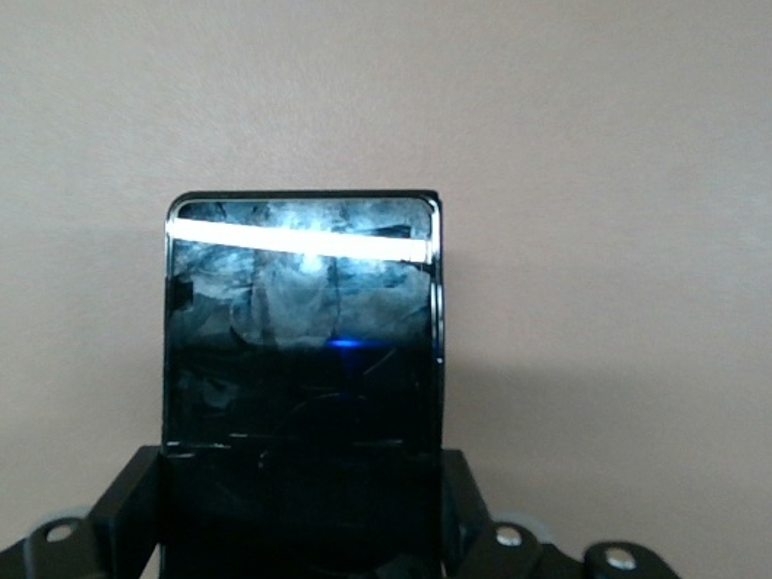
What gripper opening do I need for the phone?
Options: 14 centimeters | 7 centimeters
7 centimeters
How far does the camera sit from the phone?
Options: 8 centimeters | 15 centimeters | 4 centimeters | 2 centimeters
15 centimeters
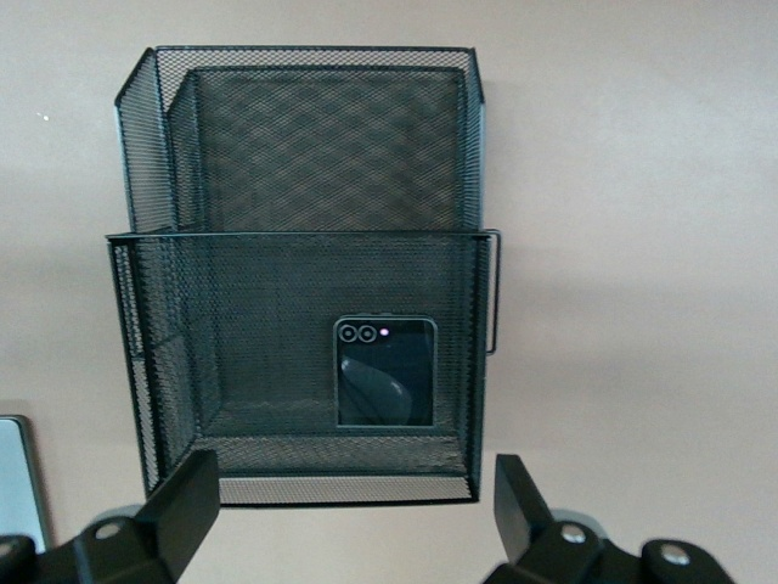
What gripper opening do I need for the small dark phone at pixel [384, 353]?
Options: 7 centimeters | 12 centimeters
7 centimeters
How far does the camera sit from the small dark phone at pixel [384, 353]?
Options: 33 centimeters | 21 centimeters
33 centimeters
